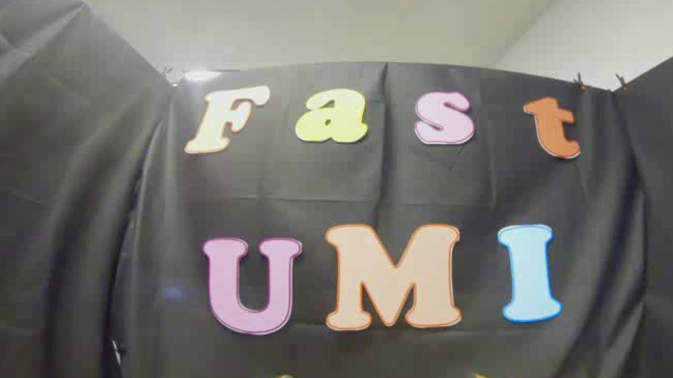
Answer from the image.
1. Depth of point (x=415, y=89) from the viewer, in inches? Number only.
47
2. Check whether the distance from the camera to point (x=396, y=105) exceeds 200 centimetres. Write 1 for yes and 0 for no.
0
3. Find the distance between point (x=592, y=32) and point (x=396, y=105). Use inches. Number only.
53
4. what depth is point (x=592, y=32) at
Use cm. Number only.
128
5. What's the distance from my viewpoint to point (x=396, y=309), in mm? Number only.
850
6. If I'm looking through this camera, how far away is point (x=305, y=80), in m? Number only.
1.27
